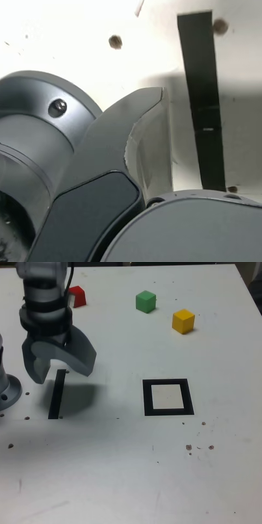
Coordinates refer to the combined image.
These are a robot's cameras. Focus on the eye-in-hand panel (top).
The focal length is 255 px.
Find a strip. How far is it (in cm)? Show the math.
Position in the image: (203, 100)
Endpoints: (189, 103), (219, 100)
Apparent size = sqrt((219 - 189)^2 + (103 - 100)^2) = 30 px
True size ≈ 2.0 cm
Distance from the camera = focal length * true size / apparent size = 255 * 2.0 / 30 = 17.0 cm
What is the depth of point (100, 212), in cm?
6.4
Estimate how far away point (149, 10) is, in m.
0.145
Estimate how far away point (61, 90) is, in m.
0.172
